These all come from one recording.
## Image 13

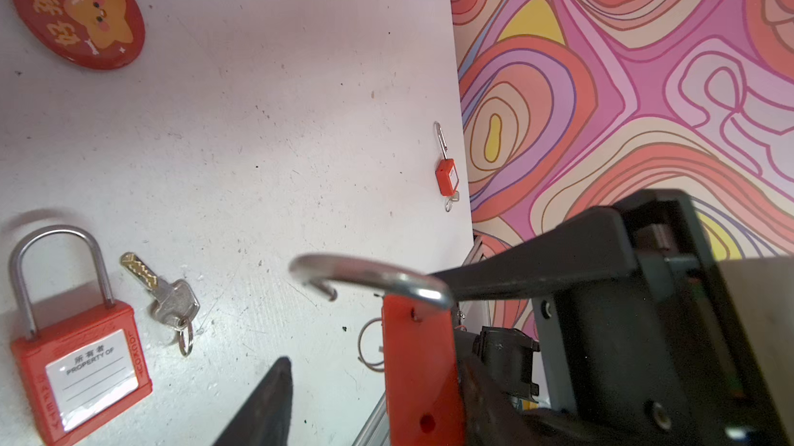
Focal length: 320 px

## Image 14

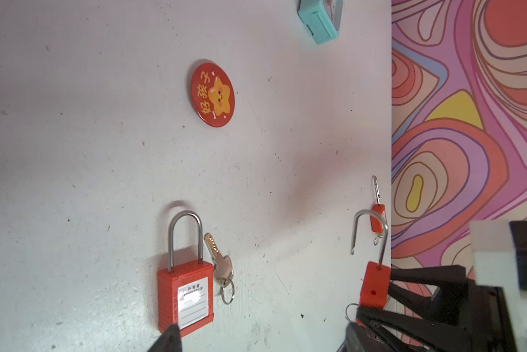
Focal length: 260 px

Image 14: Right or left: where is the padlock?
left
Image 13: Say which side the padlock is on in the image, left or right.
left
